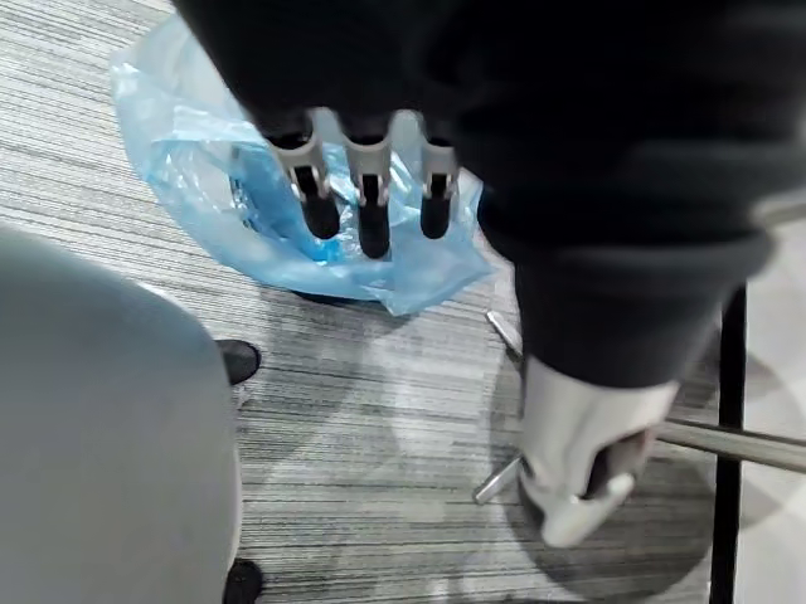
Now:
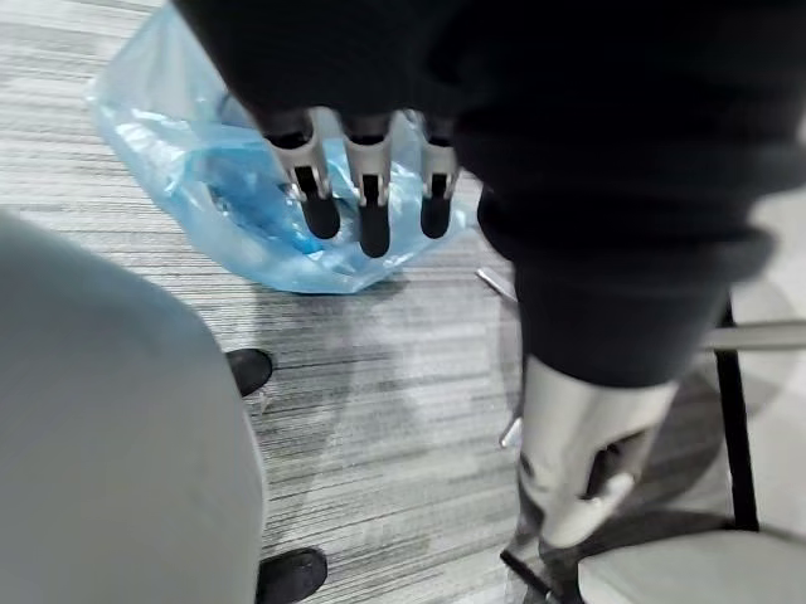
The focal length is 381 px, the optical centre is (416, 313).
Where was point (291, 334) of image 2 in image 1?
[286, 335]
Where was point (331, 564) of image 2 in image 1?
[267, 583]
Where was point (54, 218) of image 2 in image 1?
[87, 175]
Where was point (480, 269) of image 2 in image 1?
[490, 313]
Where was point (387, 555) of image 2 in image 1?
[328, 588]
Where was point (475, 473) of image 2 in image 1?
[440, 522]
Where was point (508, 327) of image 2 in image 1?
[506, 377]
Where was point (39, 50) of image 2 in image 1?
[115, 17]
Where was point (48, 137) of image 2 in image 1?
[102, 98]
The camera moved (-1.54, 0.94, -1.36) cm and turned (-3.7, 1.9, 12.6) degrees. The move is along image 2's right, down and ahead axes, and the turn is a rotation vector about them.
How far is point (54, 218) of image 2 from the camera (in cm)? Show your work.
In image 1: (87, 175)
Lens distortion: small
Corrected for the turn = (87, 175) rotated by (3.7, -1.9, -12.6) degrees = (31, 223)
Shift in x = 31 - 54 = -23 px
Pixels from centre = 31 - 416 = -385 px
Depth = (focal length · move right - pixels from centre · move ahead) / shift = (381 · (-1.54) - (-385) · (-1.36)) / (-23) = (-586.74 - 523.6) / (-23) = -1110.34 / (-23) = 48.3 cm
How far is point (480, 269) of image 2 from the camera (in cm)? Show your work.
In image 1: (490, 313)
Lens distortion: small
Corrected for the turn = (490, 313) rotated by (3.7, -1.9, -12.6) degrees = (473, 274)
Shift in x = 473 - 480 = -7 px, too small to triangulate
Depth by eye ≈ 70.0 cm
